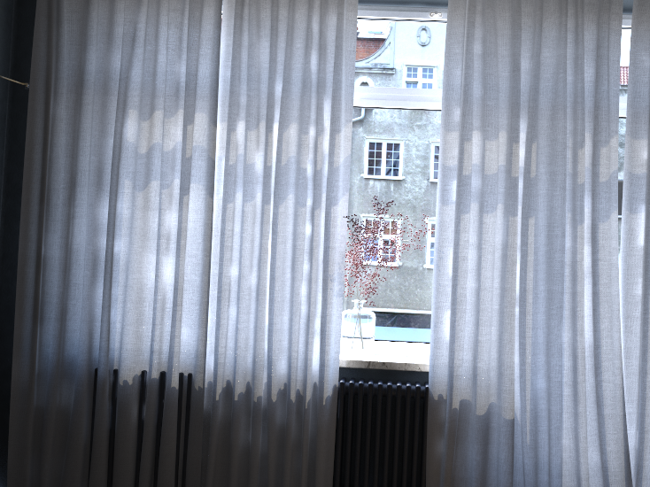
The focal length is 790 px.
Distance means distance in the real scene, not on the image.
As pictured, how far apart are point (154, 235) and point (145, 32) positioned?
1007 millimetres

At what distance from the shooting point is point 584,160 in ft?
12.0

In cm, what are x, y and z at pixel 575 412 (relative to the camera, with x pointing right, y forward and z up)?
(117, 363, -79)

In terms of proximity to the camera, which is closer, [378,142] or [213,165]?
[213,165]

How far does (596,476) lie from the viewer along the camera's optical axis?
144 inches

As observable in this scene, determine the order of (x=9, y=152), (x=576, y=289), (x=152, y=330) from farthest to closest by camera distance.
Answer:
(x=9, y=152), (x=152, y=330), (x=576, y=289)

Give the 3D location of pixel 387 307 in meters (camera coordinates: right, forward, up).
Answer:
(0.33, 4.16, -0.34)

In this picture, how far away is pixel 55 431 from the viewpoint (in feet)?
12.9

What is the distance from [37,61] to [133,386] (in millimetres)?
1669

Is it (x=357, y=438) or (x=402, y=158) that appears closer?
(x=357, y=438)

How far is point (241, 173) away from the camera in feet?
12.7

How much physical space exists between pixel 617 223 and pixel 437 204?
86 cm

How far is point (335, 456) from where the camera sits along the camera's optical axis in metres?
3.96

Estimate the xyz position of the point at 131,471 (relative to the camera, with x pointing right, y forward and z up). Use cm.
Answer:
(-93, 388, -110)

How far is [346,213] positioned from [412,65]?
3.12 ft

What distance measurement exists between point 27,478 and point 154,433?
647mm

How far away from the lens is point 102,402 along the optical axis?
3883 millimetres

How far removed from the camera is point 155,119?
3.93 m

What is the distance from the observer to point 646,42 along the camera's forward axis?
145 inches

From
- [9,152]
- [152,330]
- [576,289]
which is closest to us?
[576,289]

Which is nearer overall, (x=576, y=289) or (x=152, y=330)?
(x=576, y=289)

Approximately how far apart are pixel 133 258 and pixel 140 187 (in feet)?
1.14

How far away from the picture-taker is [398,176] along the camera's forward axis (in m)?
4.17
